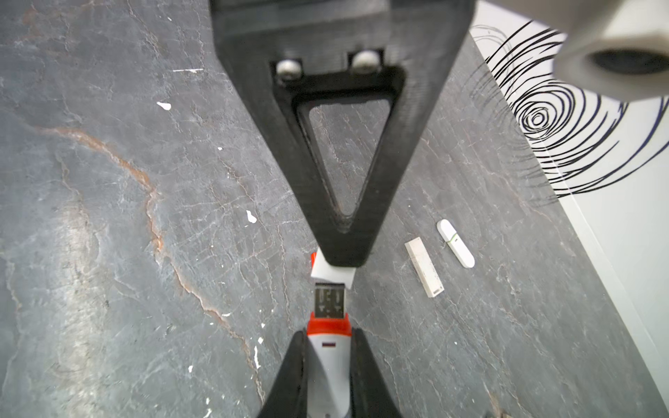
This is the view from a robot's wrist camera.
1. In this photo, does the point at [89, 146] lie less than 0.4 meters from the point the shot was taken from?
yes
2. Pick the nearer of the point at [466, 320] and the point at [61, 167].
The point at [61, 167] sits closer.
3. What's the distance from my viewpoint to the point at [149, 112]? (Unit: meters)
About 0.195 meters from the camera.
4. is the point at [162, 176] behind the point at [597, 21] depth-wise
yes
